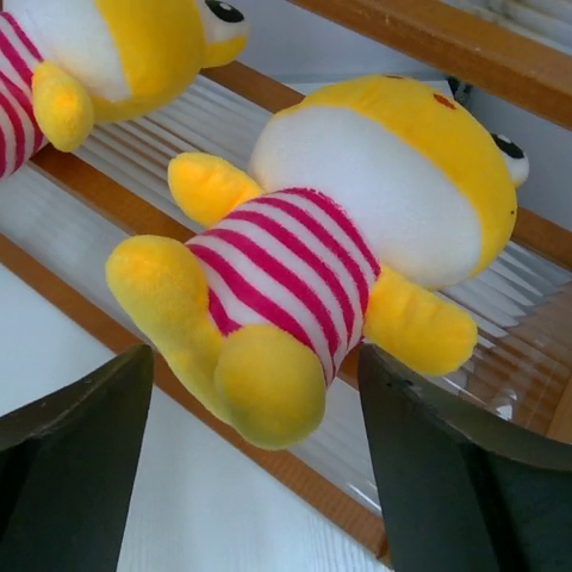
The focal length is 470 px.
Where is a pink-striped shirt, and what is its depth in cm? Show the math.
Position in the image: (350, 227)
Opposite edges: (204, 231), (366, 308)
Size in the image = sqrt((366 - 204)^2 + (308 - 231)^2) = 179 px
Physical size: about 6.6 cm
Distance = focal length * physical size / size in the image = 470 * 6.6 / 179 = 17.3 cm
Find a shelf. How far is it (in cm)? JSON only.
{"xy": [505, 60], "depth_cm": 11.5}
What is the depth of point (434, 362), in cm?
16.3
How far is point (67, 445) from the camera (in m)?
0.084
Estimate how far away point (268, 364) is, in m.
0.140
